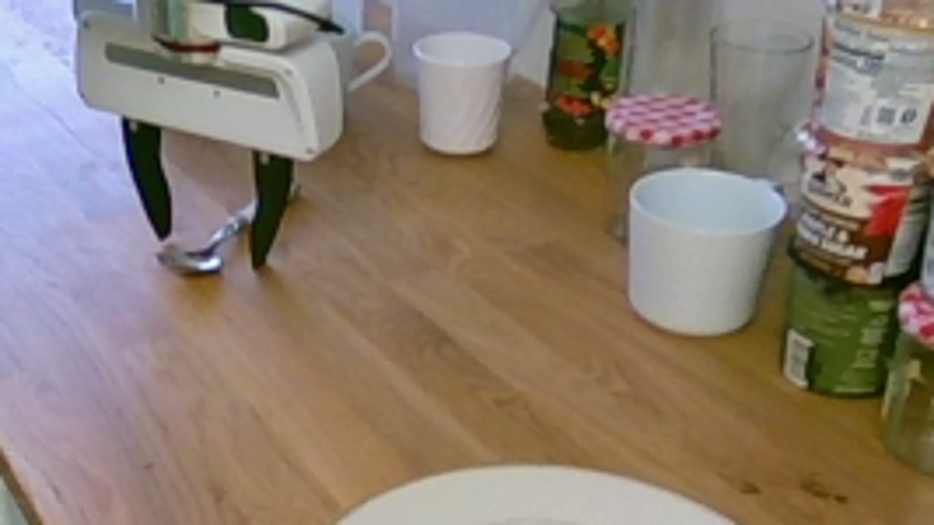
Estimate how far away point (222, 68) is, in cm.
88.9
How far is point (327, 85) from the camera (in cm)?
87.1
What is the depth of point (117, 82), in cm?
94.0
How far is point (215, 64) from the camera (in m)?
0.891
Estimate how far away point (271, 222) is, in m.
0.947
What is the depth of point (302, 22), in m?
0.843
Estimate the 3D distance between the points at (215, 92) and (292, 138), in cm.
6.3
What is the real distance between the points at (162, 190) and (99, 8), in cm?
13.6
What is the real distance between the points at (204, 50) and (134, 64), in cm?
7.2
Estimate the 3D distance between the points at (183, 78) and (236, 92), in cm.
4.3
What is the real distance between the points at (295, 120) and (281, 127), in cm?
1.4
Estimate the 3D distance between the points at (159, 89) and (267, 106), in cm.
8.9
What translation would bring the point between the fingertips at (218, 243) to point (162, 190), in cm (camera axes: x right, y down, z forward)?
-4.0, -3.7, -1.1
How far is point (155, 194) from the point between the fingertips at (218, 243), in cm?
5.8
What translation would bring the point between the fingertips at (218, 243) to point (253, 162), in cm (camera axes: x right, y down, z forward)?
3.0, -4.6, -7.2
